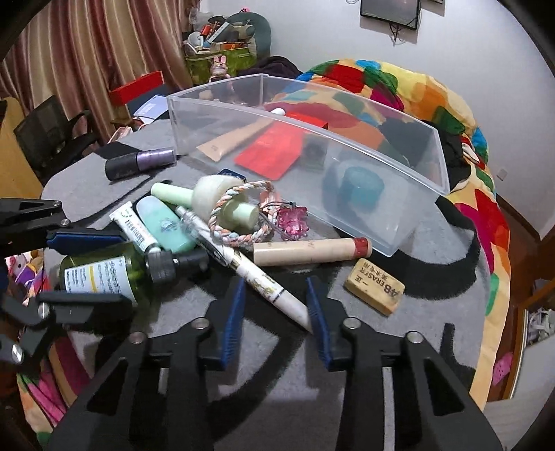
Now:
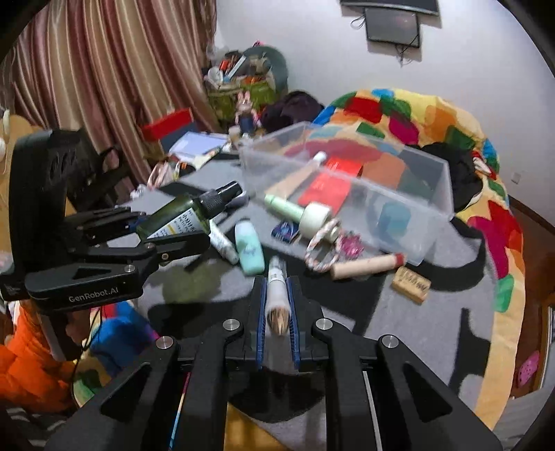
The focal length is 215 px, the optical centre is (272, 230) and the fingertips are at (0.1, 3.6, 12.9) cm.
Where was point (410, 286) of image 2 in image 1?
[373, 289]
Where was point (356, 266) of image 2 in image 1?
[289, 250]
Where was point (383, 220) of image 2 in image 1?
[345, 189]
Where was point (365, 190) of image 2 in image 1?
[325, 145]
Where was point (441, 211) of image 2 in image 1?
[429, 181]
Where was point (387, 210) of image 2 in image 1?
[352, 177]
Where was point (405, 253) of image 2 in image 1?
[372, 239]
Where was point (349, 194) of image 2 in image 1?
[302, 151]
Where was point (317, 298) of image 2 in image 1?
[222, 294]
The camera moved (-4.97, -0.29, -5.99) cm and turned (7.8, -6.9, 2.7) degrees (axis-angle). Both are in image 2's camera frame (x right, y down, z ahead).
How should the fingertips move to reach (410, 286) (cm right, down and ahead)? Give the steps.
In image 1: (373, 289)
Lens distortion: too large to triangulate
Depth by eye ≈ 16.9 cm
Right of the camera ≈ 13.1 cm
Down from the camera ≈ 5.4 cm
Offset = (right, down, depth) - fingertips = (13.1, 5.4, 16.9) - (0.1, 3.6, 12.9) = (13.0, 1.8, 4.0) cm
Between the fingers? no
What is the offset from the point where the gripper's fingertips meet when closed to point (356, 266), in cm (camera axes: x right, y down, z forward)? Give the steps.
In image 1: (289, 250)
Lens distortion: too large to triangulate
Depth by eye ≈ 18.8 cm
Right of the camera ≈ 7.8 cm
Down from the camera ≈ 3.4 cm
Offset = (right, down, depth) - fingertips = (7.8, 3.4, 18.8) - (0.1, 3.6, 12.9) = (7.7, -0.2, 5.9) cm
Between the fingers? no
